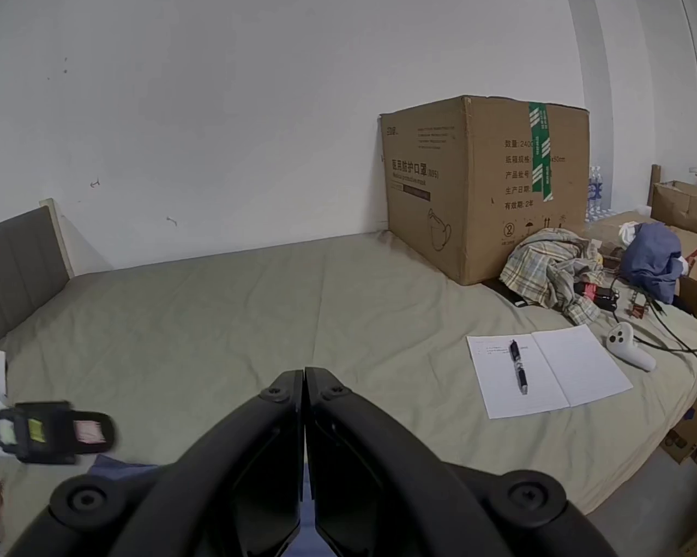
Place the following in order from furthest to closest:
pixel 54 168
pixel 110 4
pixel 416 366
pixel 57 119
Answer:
pixel 54 168, pixel 57 119, pixel 110 4, pixel 416 366

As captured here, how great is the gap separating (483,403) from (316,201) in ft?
3.27

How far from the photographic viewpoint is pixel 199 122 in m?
0.99

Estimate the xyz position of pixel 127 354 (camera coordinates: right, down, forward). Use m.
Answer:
(-0.496, 0.193, 0.581)

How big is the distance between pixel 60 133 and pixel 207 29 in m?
0.79

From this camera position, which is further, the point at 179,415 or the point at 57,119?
the point at 57,119

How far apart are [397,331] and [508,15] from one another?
1.58m

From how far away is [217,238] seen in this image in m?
1.19

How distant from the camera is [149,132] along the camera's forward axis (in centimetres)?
94.9

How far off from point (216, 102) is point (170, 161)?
29.9 cm

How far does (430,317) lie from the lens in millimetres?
693

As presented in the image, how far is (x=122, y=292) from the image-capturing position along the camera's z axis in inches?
34.70

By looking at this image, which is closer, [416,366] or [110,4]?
[416,366]

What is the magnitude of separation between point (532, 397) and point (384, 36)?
1.31 meters

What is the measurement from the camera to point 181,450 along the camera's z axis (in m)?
0.38

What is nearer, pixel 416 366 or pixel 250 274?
pixel 416 366

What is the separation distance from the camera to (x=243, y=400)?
0.49 metres

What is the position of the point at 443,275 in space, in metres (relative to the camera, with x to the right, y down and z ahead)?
(0.277, -0.004, 0.883)

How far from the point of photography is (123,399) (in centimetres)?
45.5

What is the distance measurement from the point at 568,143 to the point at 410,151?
1.720 ft

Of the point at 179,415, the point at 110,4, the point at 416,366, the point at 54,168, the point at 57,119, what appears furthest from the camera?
the point at 54,168

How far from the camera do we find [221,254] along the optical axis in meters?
1.18

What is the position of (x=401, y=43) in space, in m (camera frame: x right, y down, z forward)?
(0.252, -0.952, 1.025)
